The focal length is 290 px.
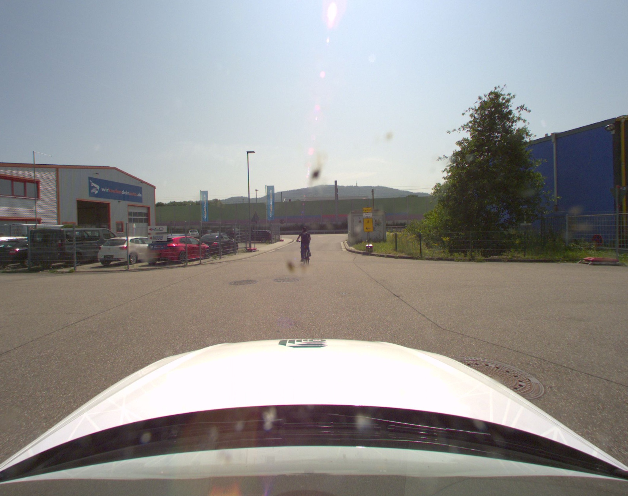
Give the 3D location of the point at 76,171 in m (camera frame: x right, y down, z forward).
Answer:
(-23.59, -7.50, 26.91)

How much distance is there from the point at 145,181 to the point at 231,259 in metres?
29.2

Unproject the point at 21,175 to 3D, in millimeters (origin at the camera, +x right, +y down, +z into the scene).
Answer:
(-24063, -5876, 22028)

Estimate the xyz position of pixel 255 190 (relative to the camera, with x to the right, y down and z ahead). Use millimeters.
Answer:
(-9329, -9051, 44578)

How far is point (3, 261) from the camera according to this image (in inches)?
511

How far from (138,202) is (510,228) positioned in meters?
39.1

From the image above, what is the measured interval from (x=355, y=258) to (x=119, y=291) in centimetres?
1046

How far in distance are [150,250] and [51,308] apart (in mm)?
8109

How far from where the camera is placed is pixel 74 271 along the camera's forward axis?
1238 cm

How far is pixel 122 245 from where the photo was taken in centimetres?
1401

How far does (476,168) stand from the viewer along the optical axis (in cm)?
1735

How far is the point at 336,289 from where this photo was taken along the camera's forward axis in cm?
742

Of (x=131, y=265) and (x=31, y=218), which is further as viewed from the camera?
(x=31, y=218)

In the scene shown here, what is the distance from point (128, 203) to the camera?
33.7 meters

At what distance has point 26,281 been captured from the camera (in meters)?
9.78

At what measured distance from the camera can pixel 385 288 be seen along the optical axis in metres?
7.49

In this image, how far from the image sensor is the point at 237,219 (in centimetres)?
6266

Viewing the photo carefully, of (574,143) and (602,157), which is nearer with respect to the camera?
(602,157)

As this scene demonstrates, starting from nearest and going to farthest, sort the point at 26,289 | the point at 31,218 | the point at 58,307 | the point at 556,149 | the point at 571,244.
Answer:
the point at 58,307
the point at 26,289
the point at 571,244
the point at 556,149
the point at 31,218

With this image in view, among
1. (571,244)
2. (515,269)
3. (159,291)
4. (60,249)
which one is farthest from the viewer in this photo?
(571,244)

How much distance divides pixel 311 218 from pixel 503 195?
45.4 metres

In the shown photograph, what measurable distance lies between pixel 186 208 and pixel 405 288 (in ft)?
214
